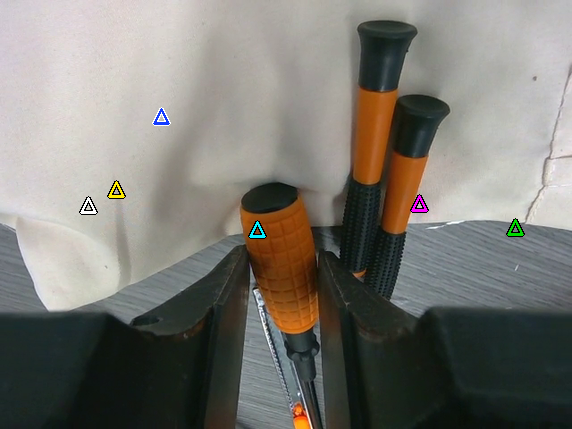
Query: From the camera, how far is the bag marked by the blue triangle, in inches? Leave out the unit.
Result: 4.0
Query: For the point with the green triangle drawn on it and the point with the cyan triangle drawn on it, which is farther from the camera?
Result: point with the green triangle drawn on it
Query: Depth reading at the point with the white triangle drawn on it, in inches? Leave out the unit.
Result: 4.4
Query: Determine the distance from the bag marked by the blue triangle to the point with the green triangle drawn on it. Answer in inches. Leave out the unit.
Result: 6.0
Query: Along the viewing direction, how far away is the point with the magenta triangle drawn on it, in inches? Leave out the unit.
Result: 5.4
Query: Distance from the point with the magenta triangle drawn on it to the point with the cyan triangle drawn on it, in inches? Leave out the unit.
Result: 2.5
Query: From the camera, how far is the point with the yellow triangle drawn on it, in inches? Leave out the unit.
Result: 4.3
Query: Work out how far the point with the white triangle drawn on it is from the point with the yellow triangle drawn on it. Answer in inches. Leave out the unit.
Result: 0.4
